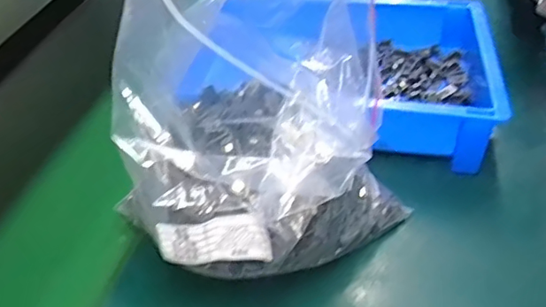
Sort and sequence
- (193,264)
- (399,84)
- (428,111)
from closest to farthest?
(193,264) → (428,111) → (399,84)

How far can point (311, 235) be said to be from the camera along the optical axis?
1.233 ft

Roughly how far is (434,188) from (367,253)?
0.321ft

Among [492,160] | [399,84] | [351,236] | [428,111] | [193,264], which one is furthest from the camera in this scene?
[399,84]

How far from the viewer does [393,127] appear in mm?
491

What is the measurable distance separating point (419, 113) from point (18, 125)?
0.47 meters

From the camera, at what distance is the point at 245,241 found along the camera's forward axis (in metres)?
0.35

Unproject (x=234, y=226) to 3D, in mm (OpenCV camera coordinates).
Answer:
(-24, 46, 349)

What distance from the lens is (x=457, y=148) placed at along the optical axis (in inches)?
19.30

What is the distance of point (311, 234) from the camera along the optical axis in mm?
376

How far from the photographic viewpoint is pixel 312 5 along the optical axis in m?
0.39

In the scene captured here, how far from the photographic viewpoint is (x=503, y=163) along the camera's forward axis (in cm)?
51.4

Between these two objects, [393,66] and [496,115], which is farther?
[393,66]

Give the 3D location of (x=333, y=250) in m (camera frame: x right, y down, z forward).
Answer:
(0.044, 0.072, 0.410)

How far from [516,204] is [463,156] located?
0.199 ft

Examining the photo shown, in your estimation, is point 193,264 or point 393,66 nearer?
point 193,264

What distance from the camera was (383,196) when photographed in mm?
449

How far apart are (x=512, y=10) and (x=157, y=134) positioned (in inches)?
23.80

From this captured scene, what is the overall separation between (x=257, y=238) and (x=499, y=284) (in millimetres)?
214

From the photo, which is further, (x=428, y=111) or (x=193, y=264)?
(x=428, y=111)

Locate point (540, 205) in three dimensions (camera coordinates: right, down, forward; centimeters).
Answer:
(23.1, 4.5, 48.3)

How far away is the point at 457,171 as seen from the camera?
1.658 ft

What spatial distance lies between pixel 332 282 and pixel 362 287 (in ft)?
0.07
